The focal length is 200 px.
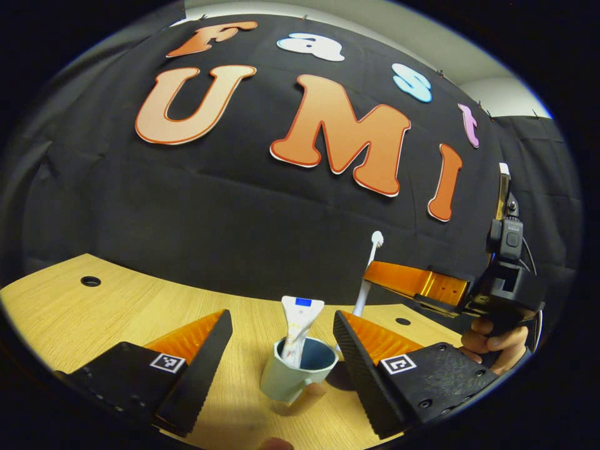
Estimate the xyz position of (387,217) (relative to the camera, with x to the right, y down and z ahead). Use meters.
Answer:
(0.257, -0.026, 0.544)

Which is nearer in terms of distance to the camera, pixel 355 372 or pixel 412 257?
pixel 355 372

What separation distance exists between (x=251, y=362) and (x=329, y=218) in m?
0.402

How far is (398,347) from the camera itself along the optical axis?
0.268 feet

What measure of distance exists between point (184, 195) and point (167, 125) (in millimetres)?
225

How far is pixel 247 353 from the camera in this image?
0.271 m

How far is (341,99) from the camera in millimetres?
449

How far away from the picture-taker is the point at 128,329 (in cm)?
19.6

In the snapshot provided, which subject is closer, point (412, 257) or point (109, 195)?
point (109, 195)

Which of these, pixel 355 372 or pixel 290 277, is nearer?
pixel 355 372

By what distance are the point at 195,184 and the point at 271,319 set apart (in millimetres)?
404

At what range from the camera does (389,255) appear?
55.9cm

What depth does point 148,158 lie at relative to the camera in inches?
14.69

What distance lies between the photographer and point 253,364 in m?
0.246

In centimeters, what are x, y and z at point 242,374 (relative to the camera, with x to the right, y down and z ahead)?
(-8.0, 25.9, 21.3)

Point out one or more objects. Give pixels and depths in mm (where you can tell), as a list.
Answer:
- desk (130, 306): 258 mm
- cup (292, 375)

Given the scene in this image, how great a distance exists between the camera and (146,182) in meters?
0.383

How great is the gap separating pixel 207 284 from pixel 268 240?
0.212m
